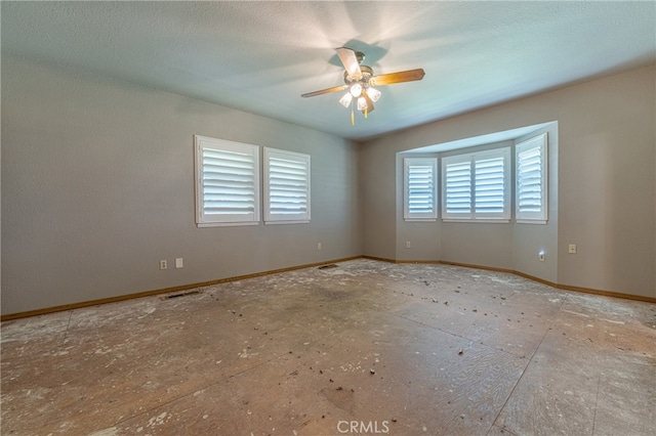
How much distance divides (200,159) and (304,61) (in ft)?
6.63

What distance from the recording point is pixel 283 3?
6.63ft

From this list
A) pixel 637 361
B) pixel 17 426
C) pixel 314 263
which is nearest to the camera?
pixel 17 426

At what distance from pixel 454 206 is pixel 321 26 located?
4.09 metres

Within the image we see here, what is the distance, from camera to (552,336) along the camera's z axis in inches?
86.3

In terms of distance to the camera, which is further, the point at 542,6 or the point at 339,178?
the point at 339,178

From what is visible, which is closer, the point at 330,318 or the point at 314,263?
the point at 330,318

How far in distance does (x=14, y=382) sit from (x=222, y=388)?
1308 mm

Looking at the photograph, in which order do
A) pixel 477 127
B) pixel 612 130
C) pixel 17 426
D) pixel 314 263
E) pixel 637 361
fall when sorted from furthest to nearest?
pixel 314 263 → pixel 477 127 → pixel 612 130 → pixel 637 361 → pixel 17 426

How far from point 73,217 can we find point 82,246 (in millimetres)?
332

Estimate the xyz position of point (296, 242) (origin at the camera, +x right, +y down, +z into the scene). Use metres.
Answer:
(-0.58, 0.45, 4.93)

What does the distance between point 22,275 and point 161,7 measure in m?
2.94

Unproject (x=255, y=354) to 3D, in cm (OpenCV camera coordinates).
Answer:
(-53, 101, 195)

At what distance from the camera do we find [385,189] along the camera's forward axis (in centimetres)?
563

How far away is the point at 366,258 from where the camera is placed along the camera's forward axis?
598cm

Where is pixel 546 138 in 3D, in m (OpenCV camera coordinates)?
(3.09, -1.12, 3.75)

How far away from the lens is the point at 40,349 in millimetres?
2041

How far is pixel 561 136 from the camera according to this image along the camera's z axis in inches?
138

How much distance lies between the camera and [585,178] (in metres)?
3.36

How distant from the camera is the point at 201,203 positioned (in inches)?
149

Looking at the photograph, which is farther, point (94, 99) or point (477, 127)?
point (477, 127)

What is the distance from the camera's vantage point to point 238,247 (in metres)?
4.18

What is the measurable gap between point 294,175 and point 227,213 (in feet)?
4.65
